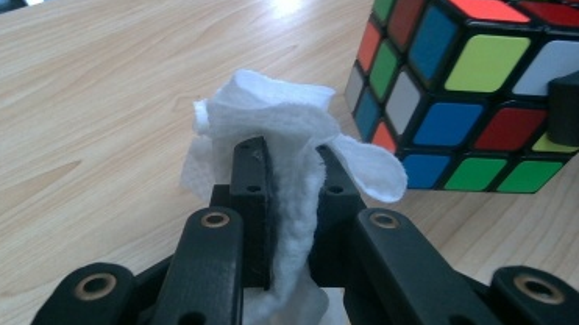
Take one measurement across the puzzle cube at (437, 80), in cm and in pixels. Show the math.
Real size ≈ 6.9 cm
Edge pixels: (350, 80), (551, 80)
Size in the image = 551 − 350 = 201 px
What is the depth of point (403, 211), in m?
0.177
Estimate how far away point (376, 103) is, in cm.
12.0
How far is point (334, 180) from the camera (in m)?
0.082
